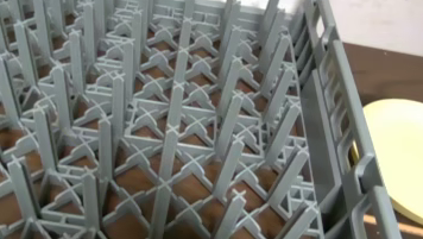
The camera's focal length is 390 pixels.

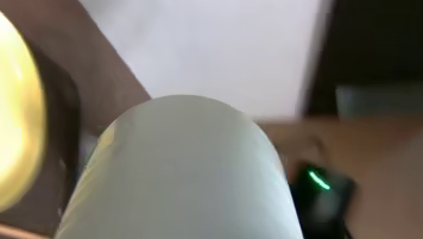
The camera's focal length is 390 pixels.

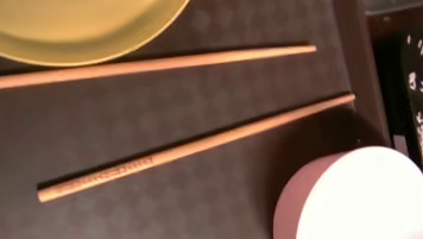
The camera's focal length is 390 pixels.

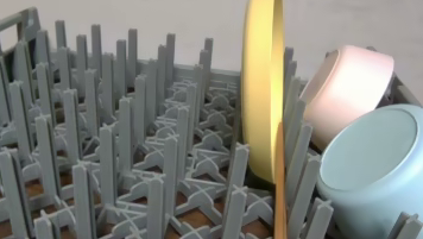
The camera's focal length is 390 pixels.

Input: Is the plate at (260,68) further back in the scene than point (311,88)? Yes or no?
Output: No.
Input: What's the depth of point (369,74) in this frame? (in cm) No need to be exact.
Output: I'd estimate 38 centimetres.
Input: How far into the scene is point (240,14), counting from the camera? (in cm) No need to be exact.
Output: Roughly 58 centimetres from the viewpoint.
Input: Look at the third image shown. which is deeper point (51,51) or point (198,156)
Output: Probably point (198,156).
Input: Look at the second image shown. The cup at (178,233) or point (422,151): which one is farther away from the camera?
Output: Point (422,151), by depth.
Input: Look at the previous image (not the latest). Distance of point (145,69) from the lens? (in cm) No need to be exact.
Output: Approximately 25 centimetres.
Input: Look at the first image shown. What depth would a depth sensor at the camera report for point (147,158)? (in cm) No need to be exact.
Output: Point (147,158) sits about 39 centimetres away.
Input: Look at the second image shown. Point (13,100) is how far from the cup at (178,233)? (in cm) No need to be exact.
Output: Close to 37 centimetres.
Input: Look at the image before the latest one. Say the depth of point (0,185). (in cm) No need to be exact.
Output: About 21 centimetres from the camera.
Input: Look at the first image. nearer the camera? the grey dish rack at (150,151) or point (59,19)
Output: I'd say the grey dish rack at (150,151).
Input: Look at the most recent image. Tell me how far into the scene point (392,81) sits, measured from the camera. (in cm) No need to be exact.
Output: 45 centimetres.
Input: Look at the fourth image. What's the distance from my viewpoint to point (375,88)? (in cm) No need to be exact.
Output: About 37 centimetres.
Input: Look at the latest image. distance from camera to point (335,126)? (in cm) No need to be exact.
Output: The camera is 39 centimetres from point (335,126).
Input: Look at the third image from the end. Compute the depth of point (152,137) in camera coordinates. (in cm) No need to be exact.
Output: Roughly 10 centimetres.
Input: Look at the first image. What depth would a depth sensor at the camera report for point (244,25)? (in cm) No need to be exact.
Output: The depth is 58 centimetres.
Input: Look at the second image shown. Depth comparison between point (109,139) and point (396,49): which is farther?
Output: It's point (396,49).
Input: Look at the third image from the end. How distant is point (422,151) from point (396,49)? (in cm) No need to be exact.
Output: 33 centimetres or so.
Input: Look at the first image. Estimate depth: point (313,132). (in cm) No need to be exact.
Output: Point (313,132) sits about 43 centimetres away.
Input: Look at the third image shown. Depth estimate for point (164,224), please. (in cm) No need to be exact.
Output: Looks like 25 centimetres.
